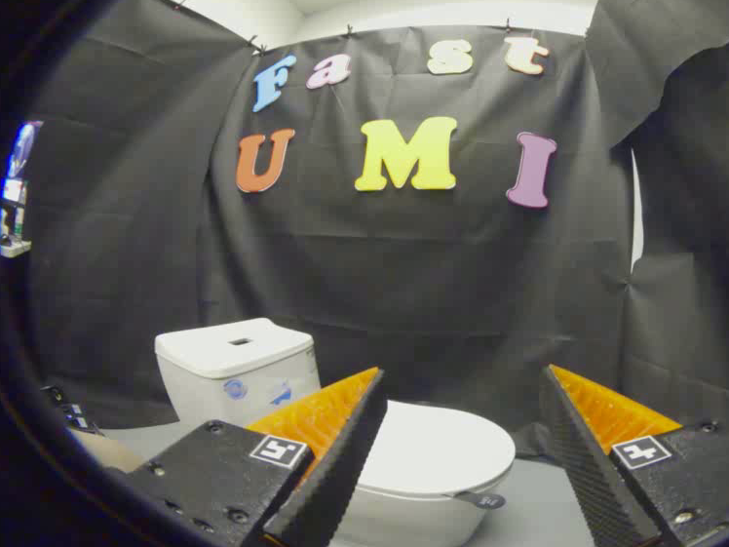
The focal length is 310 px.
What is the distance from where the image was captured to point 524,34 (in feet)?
2.90

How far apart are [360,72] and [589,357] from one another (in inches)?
66.30

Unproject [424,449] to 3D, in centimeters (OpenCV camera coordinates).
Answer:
(8.5, 41.7, 54.3)

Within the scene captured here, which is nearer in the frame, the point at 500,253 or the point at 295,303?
the point at 500,253

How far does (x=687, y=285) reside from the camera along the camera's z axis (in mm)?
471

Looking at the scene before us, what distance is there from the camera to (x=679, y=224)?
496mm

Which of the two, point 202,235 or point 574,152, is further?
point 202,235

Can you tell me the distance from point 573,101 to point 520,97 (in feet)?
0.72

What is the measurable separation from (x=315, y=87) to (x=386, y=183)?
745 millimetres

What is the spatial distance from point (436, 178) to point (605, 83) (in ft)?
2.73

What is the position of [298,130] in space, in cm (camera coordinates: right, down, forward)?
(-36.1, -73.6, 131.6)

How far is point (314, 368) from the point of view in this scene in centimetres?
79.2

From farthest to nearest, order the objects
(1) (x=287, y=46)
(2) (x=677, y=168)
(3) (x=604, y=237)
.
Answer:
(1) (x=287, y=46) → (3) (x=604, y=237) → (2) (x=677, y=168)

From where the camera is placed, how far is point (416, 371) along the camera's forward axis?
3.935ft

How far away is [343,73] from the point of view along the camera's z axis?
3.989 ft

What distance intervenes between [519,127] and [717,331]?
1.04m

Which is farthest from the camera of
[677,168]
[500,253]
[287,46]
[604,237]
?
[287,46]

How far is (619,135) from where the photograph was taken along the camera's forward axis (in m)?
0.69

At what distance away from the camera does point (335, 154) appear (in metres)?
1.25

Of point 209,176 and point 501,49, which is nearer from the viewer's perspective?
point 501,49

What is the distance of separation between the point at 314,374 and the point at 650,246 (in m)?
1.07

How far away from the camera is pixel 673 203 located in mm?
508

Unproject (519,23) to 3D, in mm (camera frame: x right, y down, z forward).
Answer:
(588, -1365, 879)
